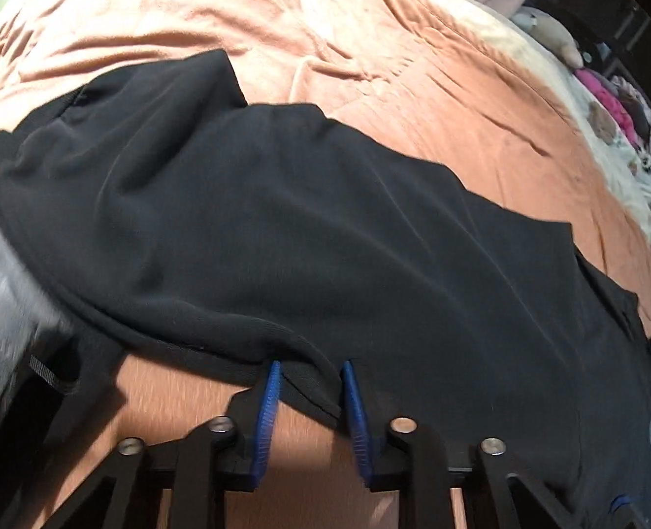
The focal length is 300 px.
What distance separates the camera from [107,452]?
6.9cm

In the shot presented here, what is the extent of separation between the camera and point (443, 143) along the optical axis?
0.248 meters

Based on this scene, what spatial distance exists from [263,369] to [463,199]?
6.63 inches

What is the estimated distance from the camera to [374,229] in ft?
0.482

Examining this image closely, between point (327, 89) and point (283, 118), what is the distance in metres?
0.088

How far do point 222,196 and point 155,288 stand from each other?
0.174 feet

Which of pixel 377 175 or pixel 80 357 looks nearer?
pixel 80 357

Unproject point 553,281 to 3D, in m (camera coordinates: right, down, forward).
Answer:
(0.176, 0.009, 0.185)

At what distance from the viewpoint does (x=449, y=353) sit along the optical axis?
0.401 feet

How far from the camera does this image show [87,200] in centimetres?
10.2

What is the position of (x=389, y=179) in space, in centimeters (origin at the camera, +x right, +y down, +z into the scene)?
(3.8, -5.0, 17.2)

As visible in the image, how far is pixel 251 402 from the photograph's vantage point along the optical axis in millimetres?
81

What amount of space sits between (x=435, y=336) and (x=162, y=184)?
140 mm

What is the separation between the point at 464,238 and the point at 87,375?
184 millimetres

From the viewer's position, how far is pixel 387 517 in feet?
0.289

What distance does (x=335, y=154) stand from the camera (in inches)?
6.61

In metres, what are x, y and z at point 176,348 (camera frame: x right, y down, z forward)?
(-0.053, 0.029, 0.095)

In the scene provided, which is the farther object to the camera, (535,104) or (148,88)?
(535,104)

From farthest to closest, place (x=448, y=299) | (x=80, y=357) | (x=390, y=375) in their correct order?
(x=448, y=299)
(x=390, y=375)
(x=80, y=357)

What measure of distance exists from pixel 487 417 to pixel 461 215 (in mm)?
120

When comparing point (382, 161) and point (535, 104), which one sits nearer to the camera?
point (382, 161)

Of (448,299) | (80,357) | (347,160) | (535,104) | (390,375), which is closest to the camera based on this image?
(80,357)

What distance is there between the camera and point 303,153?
0.162m
